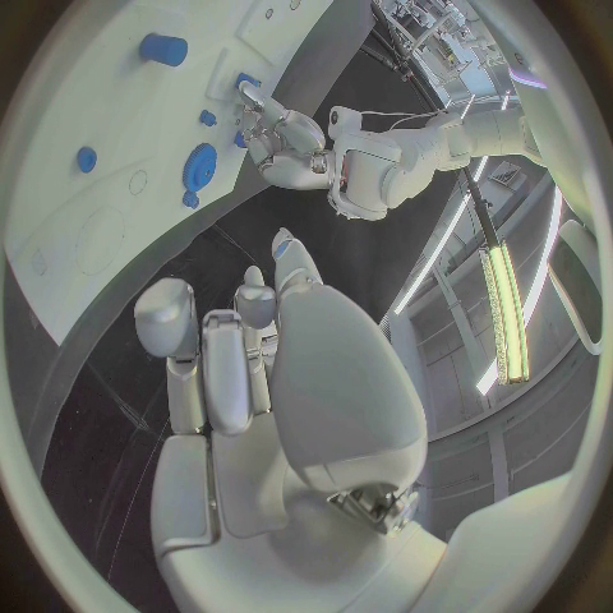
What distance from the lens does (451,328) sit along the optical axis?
7.151 ft

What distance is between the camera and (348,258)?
1.144 metres

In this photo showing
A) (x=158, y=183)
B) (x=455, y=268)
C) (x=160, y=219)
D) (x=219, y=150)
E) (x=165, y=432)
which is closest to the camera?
(x=158, y=183)

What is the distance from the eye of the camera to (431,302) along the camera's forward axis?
2.616 meters

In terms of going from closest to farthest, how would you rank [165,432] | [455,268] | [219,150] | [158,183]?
[158,183], [219,150], [165,432], [455,268]

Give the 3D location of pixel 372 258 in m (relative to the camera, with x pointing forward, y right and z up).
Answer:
(1.147, 0.504, 0.268)

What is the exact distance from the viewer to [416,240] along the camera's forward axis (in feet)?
3.616

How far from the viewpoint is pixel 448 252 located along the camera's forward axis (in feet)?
8.317

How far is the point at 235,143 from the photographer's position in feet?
0.799

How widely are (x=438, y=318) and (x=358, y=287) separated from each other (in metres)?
2.243

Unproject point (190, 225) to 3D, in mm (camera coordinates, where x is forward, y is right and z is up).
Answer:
(279, -211, 124)

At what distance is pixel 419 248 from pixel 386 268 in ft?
1.044

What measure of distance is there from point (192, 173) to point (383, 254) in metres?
1.219

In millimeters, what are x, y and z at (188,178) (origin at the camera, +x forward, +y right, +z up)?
(179, -152, 138)

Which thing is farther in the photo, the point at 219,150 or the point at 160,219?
the point at 219,150

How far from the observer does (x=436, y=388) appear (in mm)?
2206

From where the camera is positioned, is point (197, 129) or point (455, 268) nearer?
point (197, 129)

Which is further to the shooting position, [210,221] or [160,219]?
[210,221]

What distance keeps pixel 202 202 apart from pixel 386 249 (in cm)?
117.6

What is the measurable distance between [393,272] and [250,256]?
1.017 meters

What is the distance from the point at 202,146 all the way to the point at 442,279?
3179 millimetres

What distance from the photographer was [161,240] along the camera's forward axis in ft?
0.694

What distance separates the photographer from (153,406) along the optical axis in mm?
475
